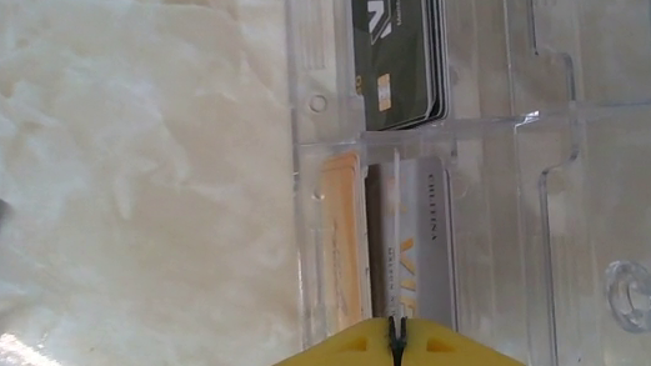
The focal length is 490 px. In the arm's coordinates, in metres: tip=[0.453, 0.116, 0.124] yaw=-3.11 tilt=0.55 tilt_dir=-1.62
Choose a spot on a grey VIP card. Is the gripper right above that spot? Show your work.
Grey VIP card: at (411, 250)
Where the gripper would land: (389, 297)
Offset right in the image ≈ 0.006 m
Offset up in the image ≈ 0.015 m
Image right, in the arm's axes = (cos(yaw), sin(yaw)) = (cos(-3.11), sin(-3.11)) = (-1.000, -0.032)
Image up, in the arm's axes = (-sin(yaw), cos(yaw)) = (0.032, -1.000)
Move = offset right × image right + offset up × image up = 0.006 × (-1.000, -0.032) + 0.015 × (0.032, -1.000) = (-0.006, -0.015) m
New position = tip + move = (0.453, 0.116) + (-0.006, -0.015) = (0.447, 0.101) m
Length of the move = √((-0.006)² + (-0.015)²) = 0.016 m
Lined up (within 0.02 m)? 0.016 < 0.02, so yes
